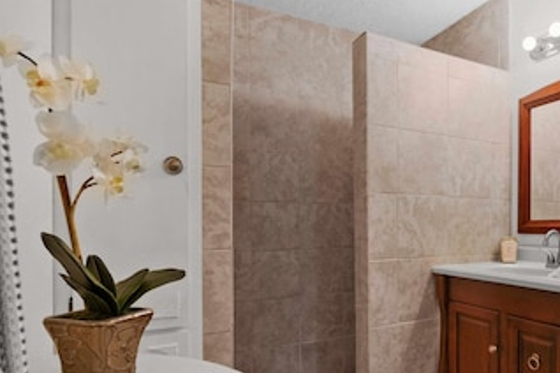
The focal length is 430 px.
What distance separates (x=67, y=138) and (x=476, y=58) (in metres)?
2.33

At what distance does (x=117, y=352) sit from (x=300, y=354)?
7.32 feet

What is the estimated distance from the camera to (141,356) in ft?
2.69

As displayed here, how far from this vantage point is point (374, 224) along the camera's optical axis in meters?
1.79

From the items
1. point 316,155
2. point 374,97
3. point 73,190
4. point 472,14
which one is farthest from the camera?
point 316,155

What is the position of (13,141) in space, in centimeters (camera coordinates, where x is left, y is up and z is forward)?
(42, 7, 86)

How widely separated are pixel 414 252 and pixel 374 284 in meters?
0.25

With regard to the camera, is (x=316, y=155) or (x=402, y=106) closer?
(x=402, y=106)

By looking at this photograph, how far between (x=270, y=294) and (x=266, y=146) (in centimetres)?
90

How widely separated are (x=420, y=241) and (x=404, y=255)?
106 millimetres

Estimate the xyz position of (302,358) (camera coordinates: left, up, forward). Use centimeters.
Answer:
(-16, -110, 268)

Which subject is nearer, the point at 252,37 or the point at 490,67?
the point at 490,67

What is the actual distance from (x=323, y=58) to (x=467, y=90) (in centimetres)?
111

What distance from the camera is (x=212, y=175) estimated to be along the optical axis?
1474 mm

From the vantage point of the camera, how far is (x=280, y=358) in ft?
8.64

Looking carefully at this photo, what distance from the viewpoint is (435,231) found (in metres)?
1.87

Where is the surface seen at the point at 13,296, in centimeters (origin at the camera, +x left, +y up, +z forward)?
(25, -11, 50)

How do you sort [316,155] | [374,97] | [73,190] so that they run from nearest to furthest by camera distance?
[73,190] < [374,97] < [316,155]

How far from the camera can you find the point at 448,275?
1.78 m

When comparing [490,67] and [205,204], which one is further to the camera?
[490,67]

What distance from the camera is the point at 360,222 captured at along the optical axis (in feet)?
6.09

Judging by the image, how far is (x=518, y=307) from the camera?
1367 mm

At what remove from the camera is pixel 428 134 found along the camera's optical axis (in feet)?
6.26
